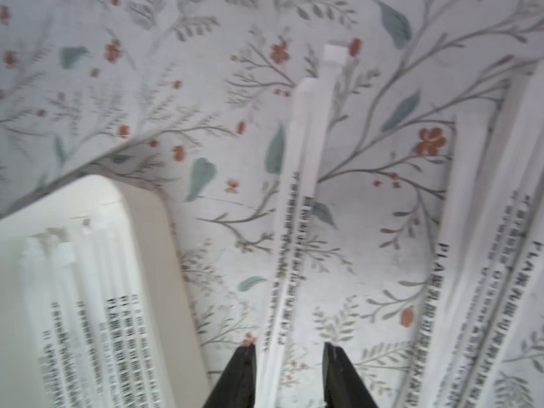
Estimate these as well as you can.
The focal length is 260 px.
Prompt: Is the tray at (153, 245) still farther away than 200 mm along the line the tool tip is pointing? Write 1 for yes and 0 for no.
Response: 0

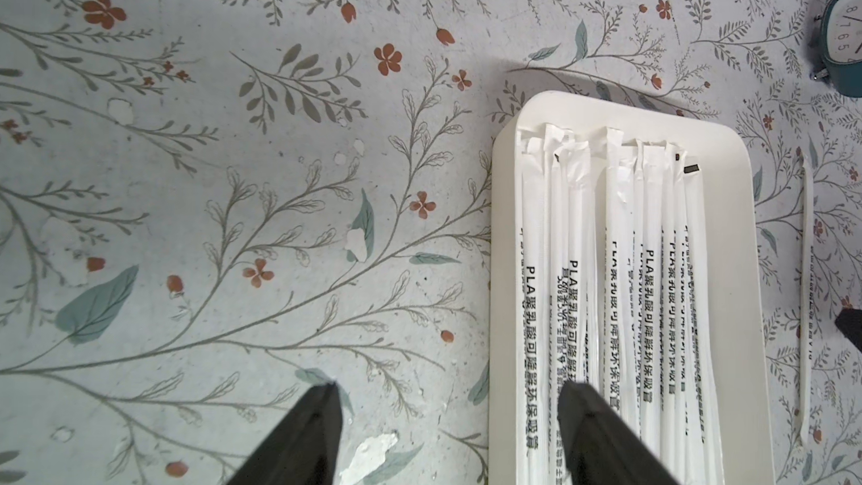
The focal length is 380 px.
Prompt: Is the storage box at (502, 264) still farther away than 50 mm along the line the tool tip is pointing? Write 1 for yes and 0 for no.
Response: 1

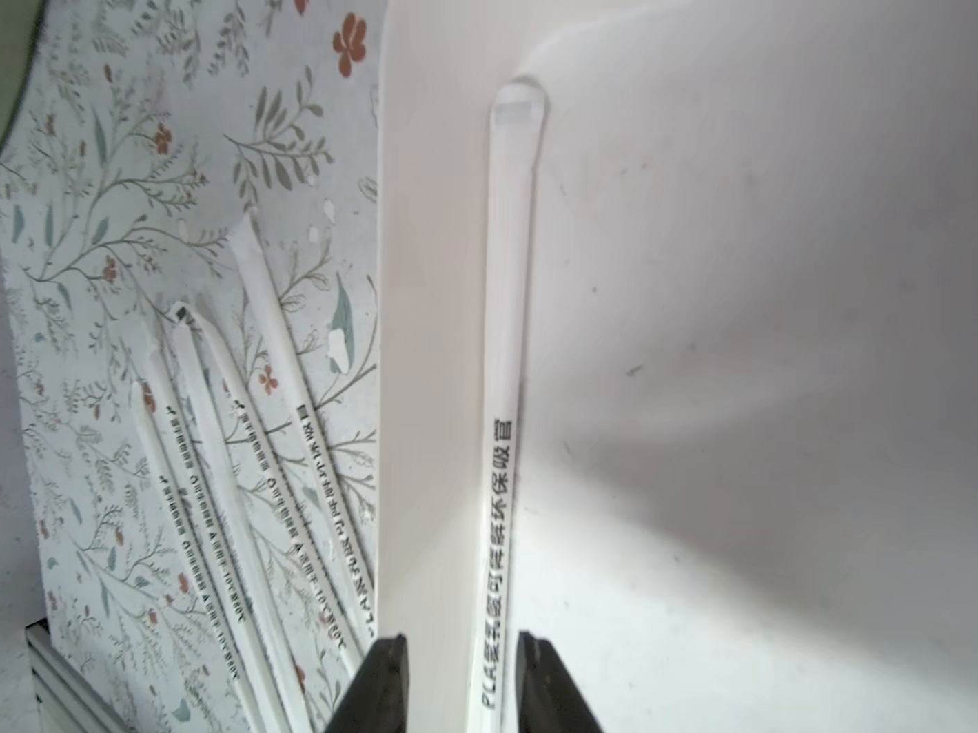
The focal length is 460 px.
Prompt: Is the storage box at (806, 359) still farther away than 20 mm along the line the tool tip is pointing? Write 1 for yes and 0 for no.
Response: 1

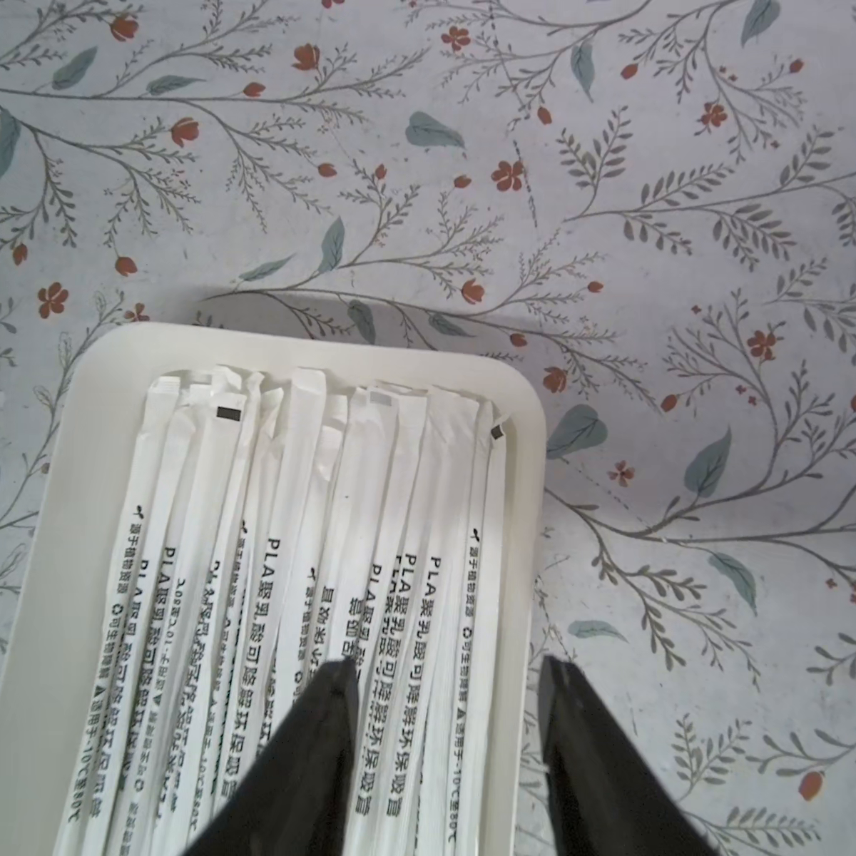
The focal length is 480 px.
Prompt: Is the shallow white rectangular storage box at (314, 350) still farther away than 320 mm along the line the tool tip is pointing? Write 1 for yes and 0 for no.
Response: 0

